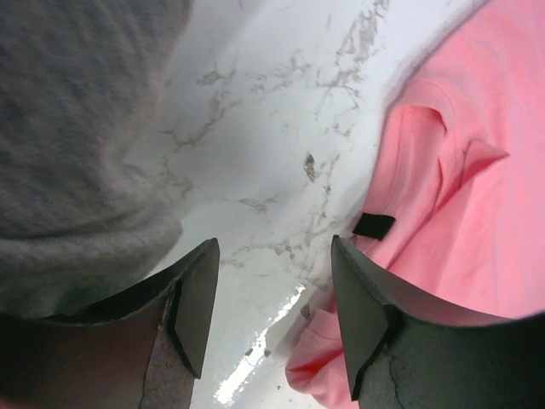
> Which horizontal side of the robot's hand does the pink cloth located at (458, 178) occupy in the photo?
Right.
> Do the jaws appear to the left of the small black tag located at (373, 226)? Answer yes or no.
Yes.
